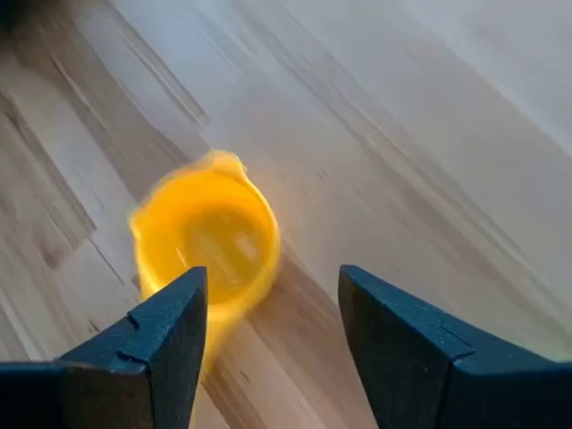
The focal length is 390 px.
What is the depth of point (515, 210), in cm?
18.8
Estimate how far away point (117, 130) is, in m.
0.250
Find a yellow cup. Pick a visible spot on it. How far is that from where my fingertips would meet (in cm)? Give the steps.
Where the fingertips would meet: at (279, 281), depth ≈ 10.9 cm
Yellow cup: at (203, 224), depth ≈ 22.4 cm
Ahead = object depth − fingertip depth = 22.4 − 10.9 = 11.5 cm
Right of the fingertips ≈ -3.3 cm
Down from the fingertips ≈ -1.3 cm
Straight-line distance = √(ahead² + right² + down²) = √(11.5² + (-3.3)² + (-1.3)²) = 12.0 cm
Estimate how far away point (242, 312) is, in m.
0.216
